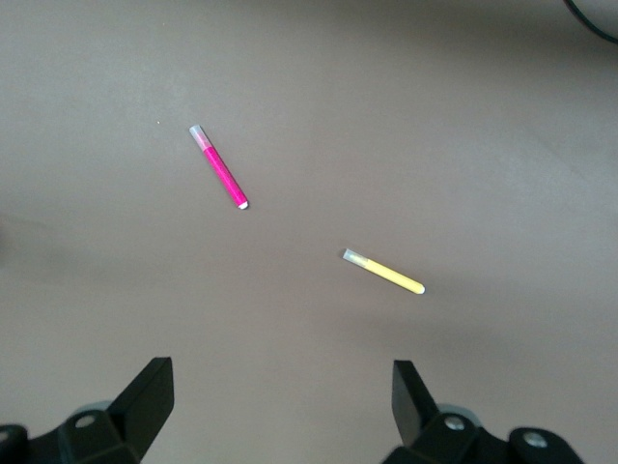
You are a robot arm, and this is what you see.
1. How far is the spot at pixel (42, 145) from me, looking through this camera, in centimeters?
53.1
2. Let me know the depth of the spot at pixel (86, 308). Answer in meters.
0.565
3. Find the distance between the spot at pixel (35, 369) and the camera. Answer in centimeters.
57.8
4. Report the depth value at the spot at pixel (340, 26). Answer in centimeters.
51.5
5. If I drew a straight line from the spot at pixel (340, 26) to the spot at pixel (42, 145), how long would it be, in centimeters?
45.5
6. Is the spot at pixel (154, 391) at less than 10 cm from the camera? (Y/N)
N
